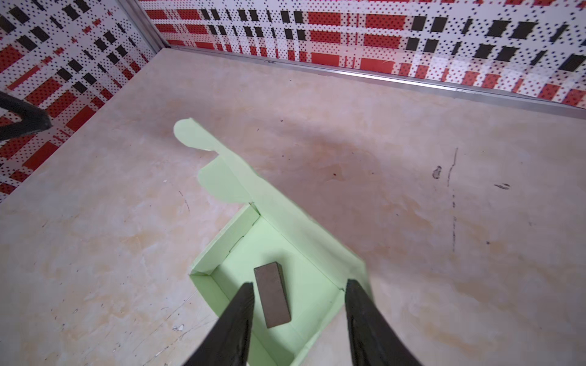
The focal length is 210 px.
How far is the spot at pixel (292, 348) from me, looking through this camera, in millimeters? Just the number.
227
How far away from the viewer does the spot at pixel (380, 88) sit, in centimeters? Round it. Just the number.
38
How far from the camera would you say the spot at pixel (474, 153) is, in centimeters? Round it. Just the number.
29
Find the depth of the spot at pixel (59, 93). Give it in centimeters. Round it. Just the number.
48
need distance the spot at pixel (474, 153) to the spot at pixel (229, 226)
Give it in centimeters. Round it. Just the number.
35
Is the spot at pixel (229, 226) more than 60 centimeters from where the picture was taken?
No.
